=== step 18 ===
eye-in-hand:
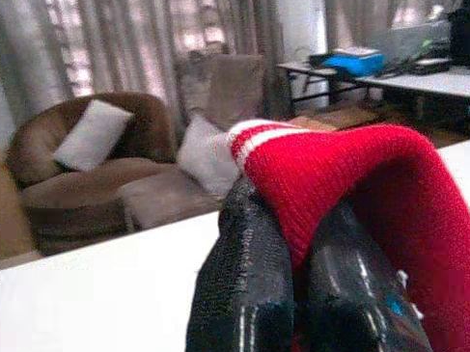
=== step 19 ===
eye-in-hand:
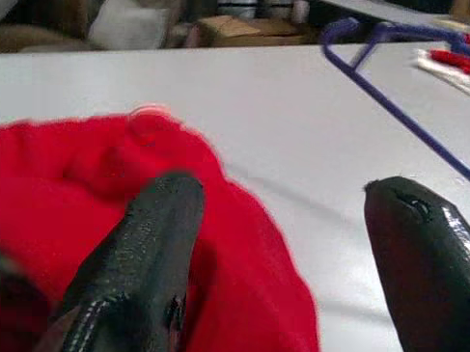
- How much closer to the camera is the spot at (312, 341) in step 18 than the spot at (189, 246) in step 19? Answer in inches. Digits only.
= 1.0
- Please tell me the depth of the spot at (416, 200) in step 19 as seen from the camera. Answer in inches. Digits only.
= 3.1
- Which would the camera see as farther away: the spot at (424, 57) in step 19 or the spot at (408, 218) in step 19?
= spot at (424, 57) in step 19
